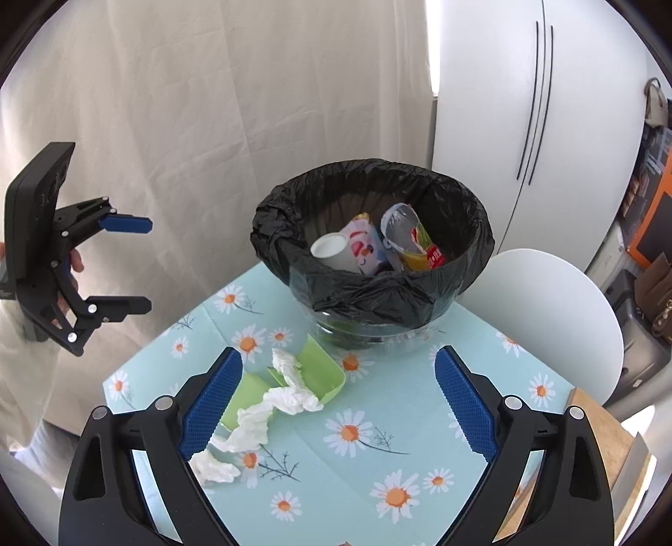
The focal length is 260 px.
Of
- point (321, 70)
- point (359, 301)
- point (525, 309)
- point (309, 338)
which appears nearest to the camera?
point (359, 301)

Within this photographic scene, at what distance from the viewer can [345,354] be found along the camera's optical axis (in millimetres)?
352

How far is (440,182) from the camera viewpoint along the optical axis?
30.9 centimetres

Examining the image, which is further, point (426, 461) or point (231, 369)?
point (426, 461)

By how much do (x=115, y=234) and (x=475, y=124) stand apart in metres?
1.365

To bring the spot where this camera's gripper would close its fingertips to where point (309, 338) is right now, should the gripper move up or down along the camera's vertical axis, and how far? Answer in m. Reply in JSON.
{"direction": "down", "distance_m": 0.042}

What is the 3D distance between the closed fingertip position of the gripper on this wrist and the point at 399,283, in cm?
9.2

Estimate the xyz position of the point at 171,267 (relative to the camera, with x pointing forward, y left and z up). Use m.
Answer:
(0.549, 0.405, 0.029)

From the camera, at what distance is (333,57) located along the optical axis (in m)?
0.530

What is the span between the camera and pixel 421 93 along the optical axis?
0.866 metres

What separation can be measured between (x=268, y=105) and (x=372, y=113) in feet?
1.325

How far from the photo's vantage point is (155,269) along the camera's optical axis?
51.3cm

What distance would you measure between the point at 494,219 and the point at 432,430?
47.72 inches

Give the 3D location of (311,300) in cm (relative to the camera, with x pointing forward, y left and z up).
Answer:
(25.3, 2.4, -2.1)

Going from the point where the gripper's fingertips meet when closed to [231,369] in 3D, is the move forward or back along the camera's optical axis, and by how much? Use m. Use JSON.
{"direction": "back", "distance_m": 0.032}

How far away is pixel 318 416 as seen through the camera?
0.294 m

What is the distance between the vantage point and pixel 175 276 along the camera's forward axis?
1.865ft

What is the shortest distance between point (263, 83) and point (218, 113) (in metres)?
0.134

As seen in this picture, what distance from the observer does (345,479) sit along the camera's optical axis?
236 mm

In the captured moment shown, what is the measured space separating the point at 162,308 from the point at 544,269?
86.8cm

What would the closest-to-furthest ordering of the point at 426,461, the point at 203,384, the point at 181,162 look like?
the point at 203,384
the point at 426,461
the point at 181,162

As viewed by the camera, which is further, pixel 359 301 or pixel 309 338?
pixel 309 338

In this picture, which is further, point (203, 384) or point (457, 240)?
point (457, 240)

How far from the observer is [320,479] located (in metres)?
0.237

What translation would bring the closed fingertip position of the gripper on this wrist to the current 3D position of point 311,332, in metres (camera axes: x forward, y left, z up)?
(0.252, 0.037, -0.042)

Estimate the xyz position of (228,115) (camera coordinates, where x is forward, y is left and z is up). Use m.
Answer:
(0.461, 0.240, 0.370)

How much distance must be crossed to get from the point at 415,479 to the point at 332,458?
0.104 meters
